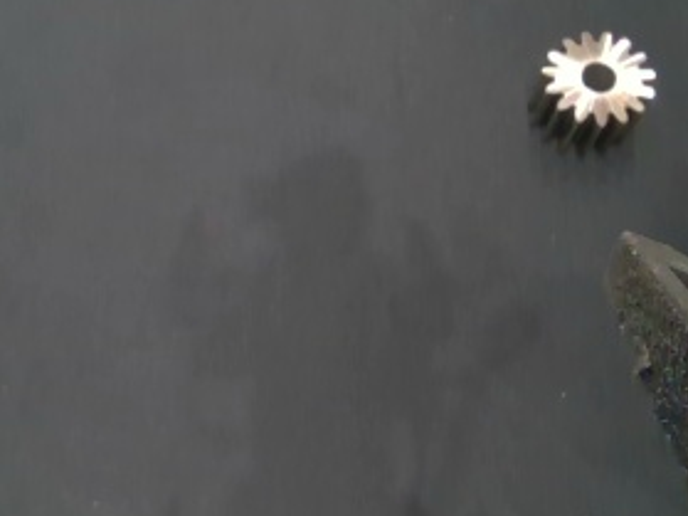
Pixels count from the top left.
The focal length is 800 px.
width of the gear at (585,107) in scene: 48 mm
